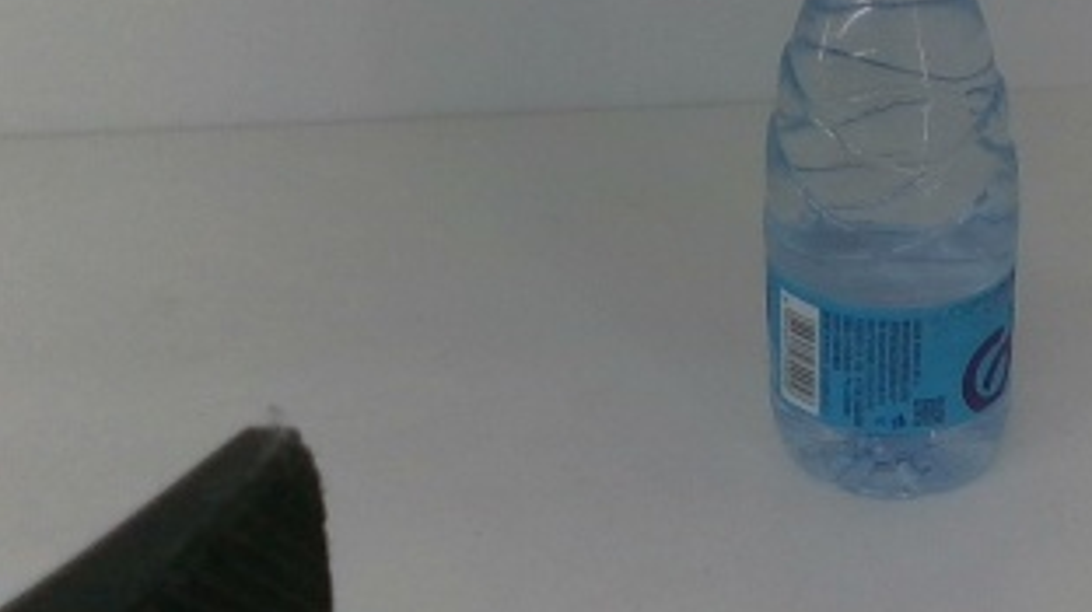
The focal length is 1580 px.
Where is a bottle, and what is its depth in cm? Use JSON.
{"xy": [890, 194], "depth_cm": 39.1}
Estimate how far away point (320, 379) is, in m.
0.486
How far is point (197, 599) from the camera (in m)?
0.093
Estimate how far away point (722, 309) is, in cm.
51.8
